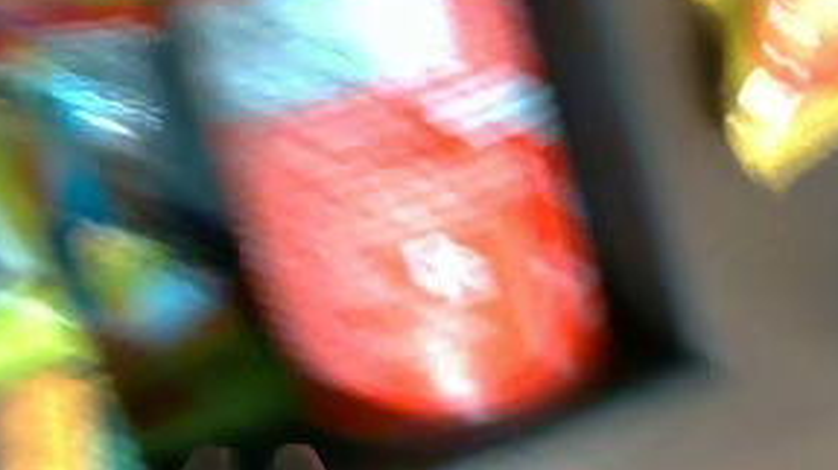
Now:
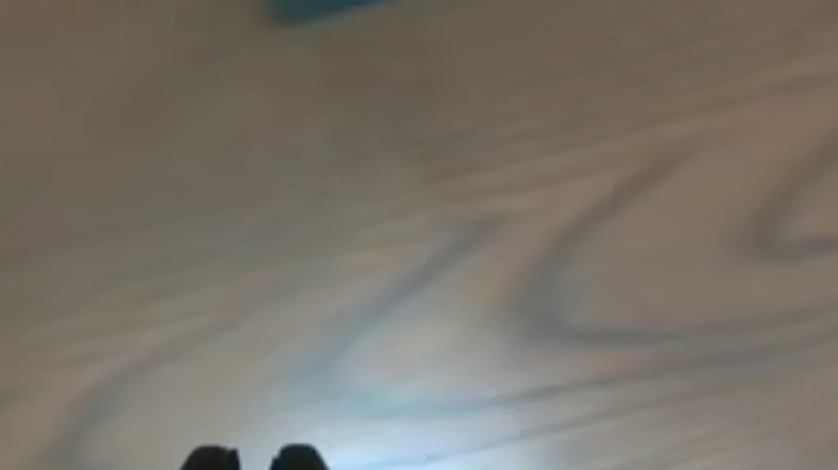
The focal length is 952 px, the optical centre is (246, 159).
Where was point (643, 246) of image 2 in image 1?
out of view
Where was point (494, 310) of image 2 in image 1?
out of view
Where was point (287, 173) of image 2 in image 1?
out of view
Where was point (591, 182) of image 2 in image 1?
out of view
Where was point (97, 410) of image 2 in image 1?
out of view
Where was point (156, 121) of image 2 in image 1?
out of view
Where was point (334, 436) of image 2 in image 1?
out of view
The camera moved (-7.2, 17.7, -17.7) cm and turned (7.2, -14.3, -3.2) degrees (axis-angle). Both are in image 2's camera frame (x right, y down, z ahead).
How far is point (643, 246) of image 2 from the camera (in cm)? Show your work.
Same point in image 1: out of view, so can't triangulate
Depth ≈ 39.0 cm
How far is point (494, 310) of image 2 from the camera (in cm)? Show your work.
Same point in image 1: out of view, so can't triangulate
Depth ≈ 39.3 cm
